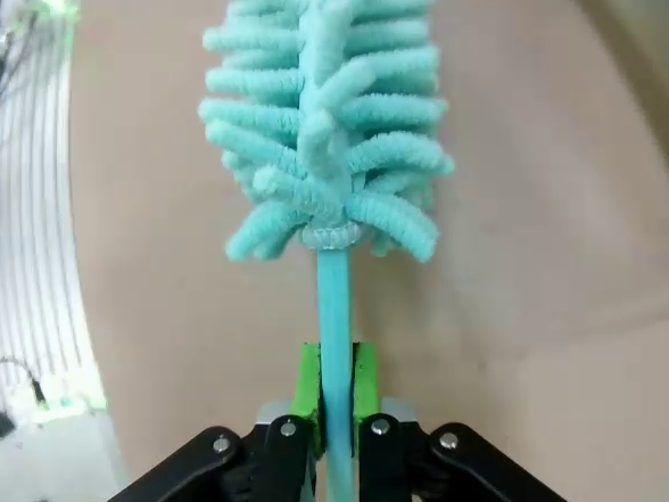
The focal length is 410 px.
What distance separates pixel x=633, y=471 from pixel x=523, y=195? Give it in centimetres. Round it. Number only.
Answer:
20
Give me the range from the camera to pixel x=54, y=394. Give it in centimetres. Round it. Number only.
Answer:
41
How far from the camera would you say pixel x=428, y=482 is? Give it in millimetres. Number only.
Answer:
89
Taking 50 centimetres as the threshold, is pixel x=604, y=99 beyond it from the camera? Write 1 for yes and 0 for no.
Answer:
0
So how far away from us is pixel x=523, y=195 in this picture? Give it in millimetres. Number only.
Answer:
234
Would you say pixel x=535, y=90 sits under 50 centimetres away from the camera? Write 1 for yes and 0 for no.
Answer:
1
